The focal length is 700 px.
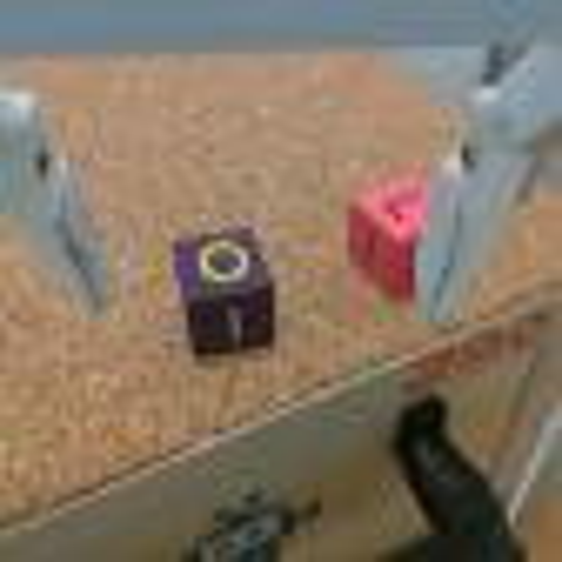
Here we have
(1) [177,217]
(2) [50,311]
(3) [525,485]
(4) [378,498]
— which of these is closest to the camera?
(2) [50,311]

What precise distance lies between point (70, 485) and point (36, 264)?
0.390ft

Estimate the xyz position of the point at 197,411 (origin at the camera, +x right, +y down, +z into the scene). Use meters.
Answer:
(-0.035, 0.050, 0.273)

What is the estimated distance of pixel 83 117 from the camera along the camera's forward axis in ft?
1.37

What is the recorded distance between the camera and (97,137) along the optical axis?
0.40m

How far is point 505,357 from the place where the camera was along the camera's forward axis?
1.124ft

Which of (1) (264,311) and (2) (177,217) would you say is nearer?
(1) (264,311)

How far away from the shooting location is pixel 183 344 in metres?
0.30

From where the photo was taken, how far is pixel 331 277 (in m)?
0.33

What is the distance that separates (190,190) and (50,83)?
0.14 m

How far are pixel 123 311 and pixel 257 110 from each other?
17.3 centimetres

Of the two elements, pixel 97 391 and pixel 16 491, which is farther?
pixel 97 391

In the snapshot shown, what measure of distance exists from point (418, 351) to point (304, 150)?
5.86 inches

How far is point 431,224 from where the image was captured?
0.18 m

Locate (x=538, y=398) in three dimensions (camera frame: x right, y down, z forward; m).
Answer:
(0.140, 0.065, 0.397)

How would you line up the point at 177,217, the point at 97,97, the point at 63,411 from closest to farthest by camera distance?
the point at 63,411 < the point at 177,217 < the point at 97,97

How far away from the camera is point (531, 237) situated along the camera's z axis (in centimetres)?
33.9

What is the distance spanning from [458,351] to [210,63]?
26.3 cm

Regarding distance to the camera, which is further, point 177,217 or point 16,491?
point 177,217

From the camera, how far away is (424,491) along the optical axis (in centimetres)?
32.4

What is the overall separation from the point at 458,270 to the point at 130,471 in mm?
147

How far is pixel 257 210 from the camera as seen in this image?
359mm

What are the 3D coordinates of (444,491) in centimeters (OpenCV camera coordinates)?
(7.0, 9.4, 31.6)
